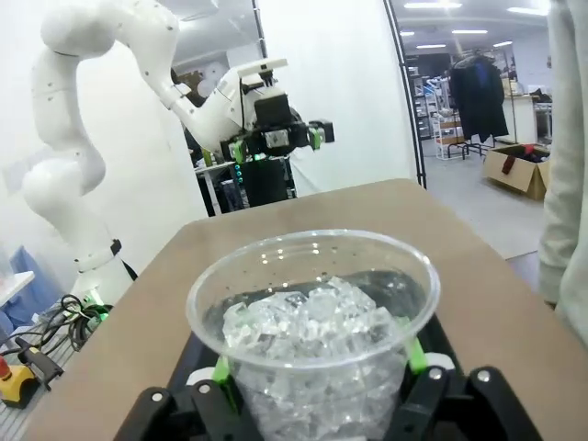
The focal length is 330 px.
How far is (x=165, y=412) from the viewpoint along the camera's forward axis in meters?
0.088

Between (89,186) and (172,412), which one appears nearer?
(172,412)

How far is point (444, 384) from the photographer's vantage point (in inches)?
3.53

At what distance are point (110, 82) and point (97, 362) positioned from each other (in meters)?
1.560

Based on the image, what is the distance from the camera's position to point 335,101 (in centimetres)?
207.1

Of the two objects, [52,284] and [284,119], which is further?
[52,284]

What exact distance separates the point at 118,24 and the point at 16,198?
1.903 metres

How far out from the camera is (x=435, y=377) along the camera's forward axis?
94 millimetres

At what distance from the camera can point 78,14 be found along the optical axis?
410 millimetres

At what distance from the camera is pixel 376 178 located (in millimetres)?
2220

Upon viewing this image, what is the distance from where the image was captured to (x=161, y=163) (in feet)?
5.089

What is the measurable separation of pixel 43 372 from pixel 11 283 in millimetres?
498

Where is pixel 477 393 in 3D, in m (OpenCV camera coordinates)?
(0.058, 0.052, 0.085)

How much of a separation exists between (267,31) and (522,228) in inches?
91.86

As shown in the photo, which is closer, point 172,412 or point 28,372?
point 172,412

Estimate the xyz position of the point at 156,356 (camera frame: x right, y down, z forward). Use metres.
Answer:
(-0.165, 0.151, 0.351)

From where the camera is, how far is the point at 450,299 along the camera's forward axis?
332 millimetres

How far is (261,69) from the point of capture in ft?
1.453

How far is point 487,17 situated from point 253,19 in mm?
4048

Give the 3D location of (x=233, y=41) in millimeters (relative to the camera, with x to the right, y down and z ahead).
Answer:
(-945, -2942, 4500)

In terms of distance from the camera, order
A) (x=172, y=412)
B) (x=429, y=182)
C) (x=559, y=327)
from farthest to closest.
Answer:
1. (x=429, y=182)
2. (x=559, y=327)
3. (x=172, y=412)

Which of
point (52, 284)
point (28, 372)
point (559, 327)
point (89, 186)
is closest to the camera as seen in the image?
point (559, 327)

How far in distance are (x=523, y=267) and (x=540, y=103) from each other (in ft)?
12.987
